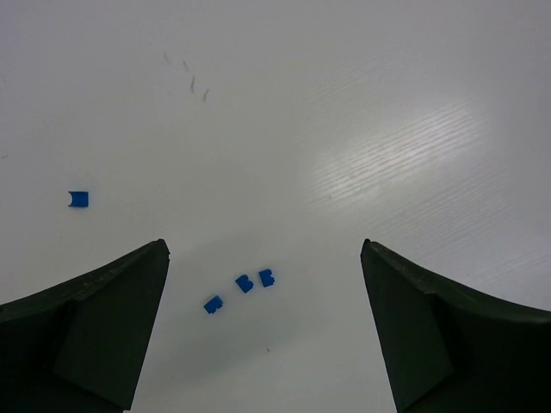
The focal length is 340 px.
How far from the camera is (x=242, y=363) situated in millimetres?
328

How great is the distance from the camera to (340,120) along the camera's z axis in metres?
0.330

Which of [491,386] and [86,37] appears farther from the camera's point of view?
[86,37]

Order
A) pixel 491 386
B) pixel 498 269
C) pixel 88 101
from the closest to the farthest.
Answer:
1. pixel 491 386
2. pixel 498 269
3. pixel 88 101

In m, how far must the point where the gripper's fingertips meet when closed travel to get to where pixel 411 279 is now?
0.069

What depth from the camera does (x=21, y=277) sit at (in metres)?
0.340

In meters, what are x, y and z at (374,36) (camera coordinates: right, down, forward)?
(0.094, -0.168, 0.330)

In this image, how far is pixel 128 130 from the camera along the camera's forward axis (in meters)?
0.339

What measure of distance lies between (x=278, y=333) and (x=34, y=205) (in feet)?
0.915

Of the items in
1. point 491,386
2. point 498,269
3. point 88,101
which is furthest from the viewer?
point 88,101

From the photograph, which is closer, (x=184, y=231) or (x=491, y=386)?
(x=491, y=386)

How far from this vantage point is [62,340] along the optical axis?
0.078 meters

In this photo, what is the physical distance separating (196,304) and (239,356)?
0.066 metres

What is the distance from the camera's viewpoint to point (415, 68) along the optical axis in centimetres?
32.8

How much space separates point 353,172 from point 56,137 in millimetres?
303

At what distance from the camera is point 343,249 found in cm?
32.6

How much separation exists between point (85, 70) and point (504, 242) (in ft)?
1.475

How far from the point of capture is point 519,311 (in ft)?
0.230

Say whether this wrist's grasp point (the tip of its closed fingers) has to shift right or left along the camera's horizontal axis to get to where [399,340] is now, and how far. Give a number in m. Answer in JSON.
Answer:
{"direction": "right", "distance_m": 0.045}

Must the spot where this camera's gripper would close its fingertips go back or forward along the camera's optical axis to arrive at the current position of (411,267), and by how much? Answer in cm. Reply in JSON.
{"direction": "back", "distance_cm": 4.1}

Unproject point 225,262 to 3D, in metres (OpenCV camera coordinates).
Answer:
(-0.053, 0.055, 0.331)

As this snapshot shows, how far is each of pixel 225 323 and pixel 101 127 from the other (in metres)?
0.234

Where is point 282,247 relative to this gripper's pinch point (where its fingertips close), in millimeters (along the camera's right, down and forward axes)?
(11, 21, 180)

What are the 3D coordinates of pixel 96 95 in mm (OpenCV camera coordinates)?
(-186, -114, 341)

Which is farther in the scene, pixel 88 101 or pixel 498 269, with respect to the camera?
pixel 88 101

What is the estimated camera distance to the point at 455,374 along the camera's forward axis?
7.2cm

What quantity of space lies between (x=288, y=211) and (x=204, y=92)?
146mm
